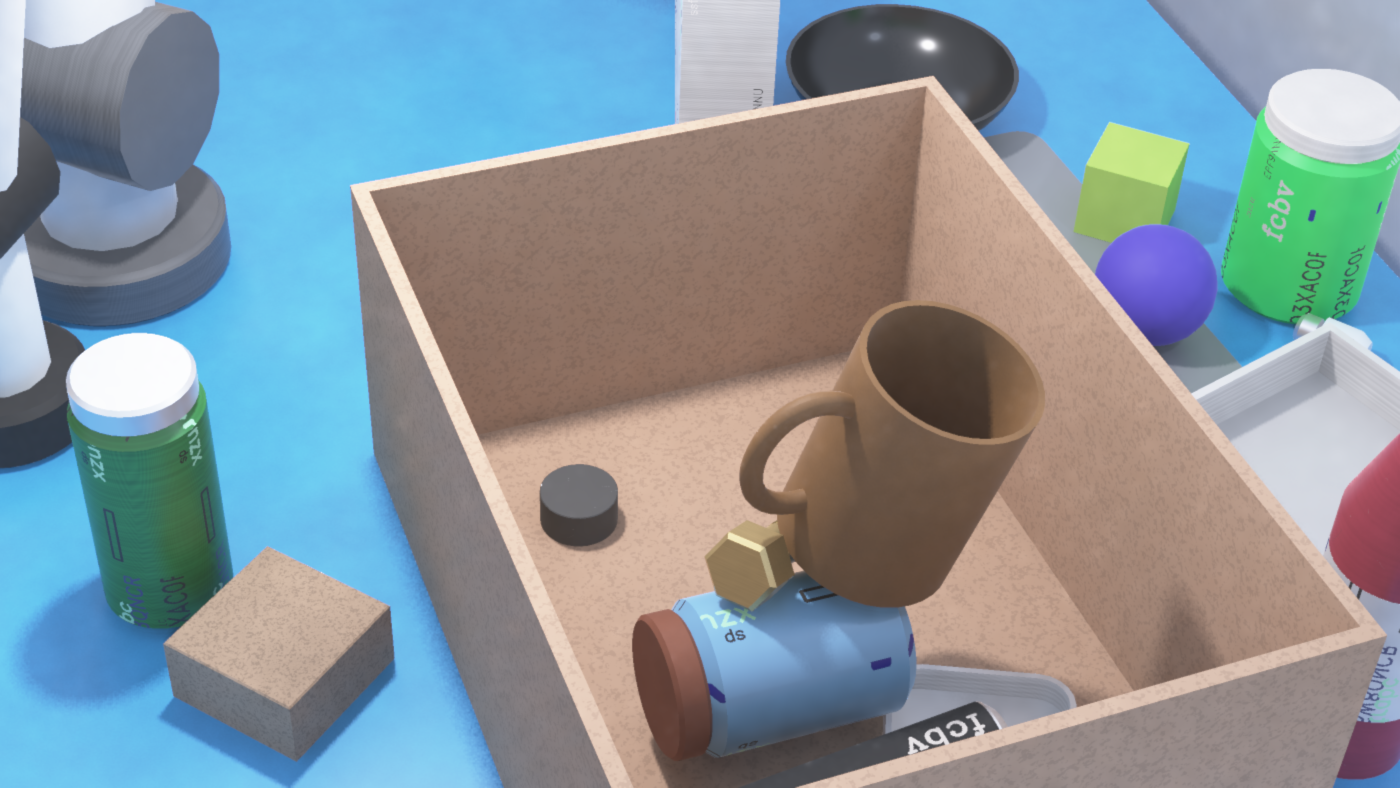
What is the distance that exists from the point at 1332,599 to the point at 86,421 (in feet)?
1.725

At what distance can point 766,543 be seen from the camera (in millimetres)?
924

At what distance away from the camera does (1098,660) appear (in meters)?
1.036

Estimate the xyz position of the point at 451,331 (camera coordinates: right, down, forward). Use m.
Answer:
(-0.123, -0.031, 1.087)

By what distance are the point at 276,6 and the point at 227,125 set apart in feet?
0.456

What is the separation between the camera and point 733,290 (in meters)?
1.139

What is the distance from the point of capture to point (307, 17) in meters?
1.442

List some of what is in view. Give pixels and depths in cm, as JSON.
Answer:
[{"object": "mug", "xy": [892, 469], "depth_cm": 88.1}]

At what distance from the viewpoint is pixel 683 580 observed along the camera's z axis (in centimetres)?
106.6

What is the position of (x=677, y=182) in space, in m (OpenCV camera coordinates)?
(-0.011, -0.104, 1.078)

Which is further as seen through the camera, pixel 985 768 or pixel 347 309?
pixel 347 309

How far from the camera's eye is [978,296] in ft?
3.582

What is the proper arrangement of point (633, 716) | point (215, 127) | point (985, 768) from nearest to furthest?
point (985, 768) → point (633, 716) → point (215, 127)

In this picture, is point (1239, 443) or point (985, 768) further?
point (1239, 443)

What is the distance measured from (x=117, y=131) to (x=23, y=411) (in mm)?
149

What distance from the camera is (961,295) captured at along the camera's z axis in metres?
1.111

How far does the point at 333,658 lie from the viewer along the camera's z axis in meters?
0.977

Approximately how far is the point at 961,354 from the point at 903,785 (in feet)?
0.741
